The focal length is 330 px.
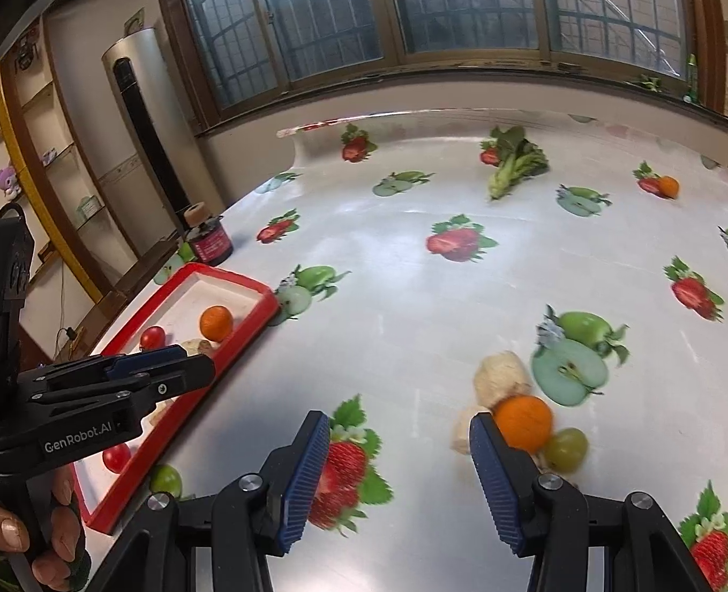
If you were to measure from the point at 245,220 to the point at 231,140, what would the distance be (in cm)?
161.9

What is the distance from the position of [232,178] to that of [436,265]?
208.6 cm

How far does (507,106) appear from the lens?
103.2cm

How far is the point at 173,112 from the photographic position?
58.53 inches

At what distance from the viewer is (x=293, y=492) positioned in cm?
7.5

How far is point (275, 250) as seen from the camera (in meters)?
0.42

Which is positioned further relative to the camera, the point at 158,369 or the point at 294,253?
the point at 294,253

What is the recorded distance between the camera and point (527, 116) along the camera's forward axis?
0.43 meters

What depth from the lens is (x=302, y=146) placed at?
641 millimetres

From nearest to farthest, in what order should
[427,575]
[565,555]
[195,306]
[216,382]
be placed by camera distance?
[565,555] < [427,575] < [216,382] < [195,306]

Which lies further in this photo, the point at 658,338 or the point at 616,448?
the point at 658,338

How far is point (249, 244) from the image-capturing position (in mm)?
464

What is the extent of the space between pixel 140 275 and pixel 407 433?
1.62m

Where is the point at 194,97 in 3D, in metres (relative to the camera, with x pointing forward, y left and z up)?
(1.630, 1.105, 1.290)

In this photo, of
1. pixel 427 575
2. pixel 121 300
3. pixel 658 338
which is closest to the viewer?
pixel 427 575

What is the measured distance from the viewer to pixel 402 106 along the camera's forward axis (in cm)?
124.6

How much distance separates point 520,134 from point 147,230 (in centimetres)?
223.3

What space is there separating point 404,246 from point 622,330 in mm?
232

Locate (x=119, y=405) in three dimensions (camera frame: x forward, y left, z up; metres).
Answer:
(0.097, 0.097, -0.038)

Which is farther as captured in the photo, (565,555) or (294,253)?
(294,253)

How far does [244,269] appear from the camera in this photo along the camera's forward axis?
0.41 meters

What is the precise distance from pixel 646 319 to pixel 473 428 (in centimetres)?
22.0

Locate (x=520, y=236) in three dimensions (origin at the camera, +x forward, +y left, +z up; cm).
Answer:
(31.8, -16.4, 6.7)
